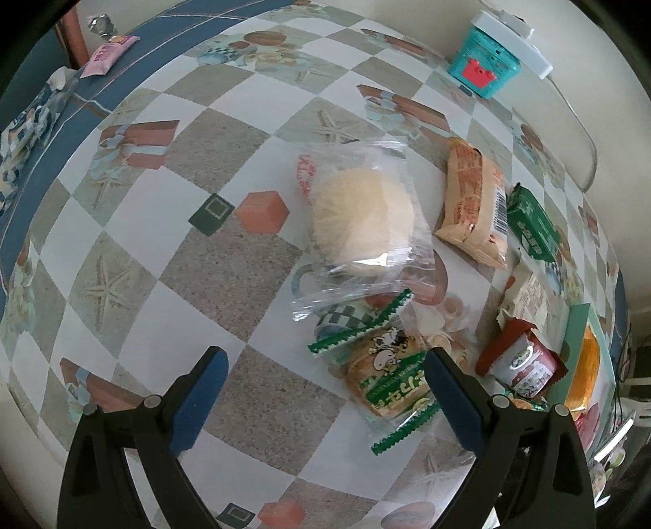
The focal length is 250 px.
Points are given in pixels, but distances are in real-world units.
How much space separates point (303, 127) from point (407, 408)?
19.7 cm

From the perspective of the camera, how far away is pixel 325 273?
144 mm

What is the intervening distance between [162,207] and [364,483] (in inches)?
8.92

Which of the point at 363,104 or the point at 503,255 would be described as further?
the point at 363,104

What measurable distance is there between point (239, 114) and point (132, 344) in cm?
17.8

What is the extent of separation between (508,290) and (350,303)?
135mm

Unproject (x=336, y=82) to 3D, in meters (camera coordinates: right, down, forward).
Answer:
(0.011, -0.179, 0.176)

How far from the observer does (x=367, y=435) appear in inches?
5.21

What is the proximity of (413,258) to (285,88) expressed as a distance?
0.578ft

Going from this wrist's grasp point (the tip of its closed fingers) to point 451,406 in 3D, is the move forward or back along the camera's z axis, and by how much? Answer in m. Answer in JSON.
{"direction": "back", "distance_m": 0.051}

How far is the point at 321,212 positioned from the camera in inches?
4.68

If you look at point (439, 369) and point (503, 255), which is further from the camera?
point (503, 255)

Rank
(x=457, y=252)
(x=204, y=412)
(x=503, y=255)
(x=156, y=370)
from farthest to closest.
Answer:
(x=457, y=252) → (x=503, y=255) → (x=156, y=370) → (x=204, y=412)

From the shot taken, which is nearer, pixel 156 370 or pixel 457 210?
pixel 156 370

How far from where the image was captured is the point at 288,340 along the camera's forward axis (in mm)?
135

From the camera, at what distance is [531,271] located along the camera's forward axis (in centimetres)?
15.6

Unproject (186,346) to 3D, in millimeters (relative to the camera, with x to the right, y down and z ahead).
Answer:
(-79, 38, 123)

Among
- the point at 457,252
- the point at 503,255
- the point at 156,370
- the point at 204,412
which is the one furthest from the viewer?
the point at 457,252

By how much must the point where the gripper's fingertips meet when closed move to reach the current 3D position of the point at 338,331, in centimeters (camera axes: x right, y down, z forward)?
(0.8, -0.6, 1.0)

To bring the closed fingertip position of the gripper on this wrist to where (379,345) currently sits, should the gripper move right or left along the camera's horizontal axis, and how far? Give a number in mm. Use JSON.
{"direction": "right", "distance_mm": 28}

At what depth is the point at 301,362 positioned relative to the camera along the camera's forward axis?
134 millimetres

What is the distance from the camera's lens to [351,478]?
12.5cm

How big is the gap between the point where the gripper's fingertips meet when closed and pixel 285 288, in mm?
38

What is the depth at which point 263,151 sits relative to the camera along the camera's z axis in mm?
151

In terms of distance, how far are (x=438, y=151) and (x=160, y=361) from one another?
259 mm

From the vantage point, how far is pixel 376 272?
12.1 cm

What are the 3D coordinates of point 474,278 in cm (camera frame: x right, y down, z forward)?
(11.3, -0.1, 16.4)
